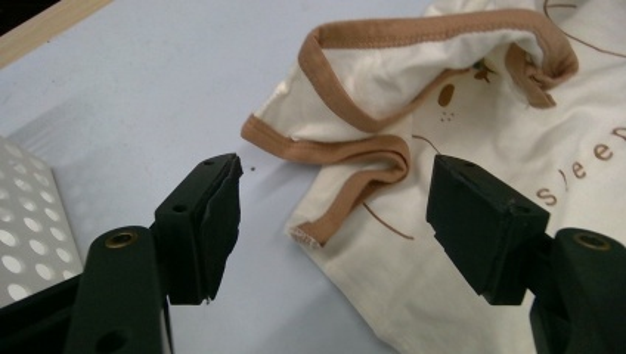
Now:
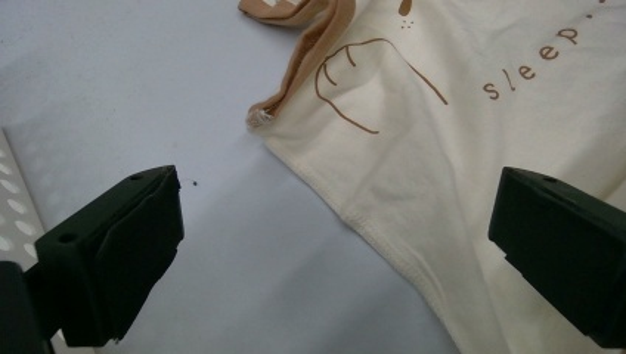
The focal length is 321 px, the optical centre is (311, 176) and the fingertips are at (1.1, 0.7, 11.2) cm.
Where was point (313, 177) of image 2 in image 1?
[345, 283]
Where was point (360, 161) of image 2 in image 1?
[394, 269]
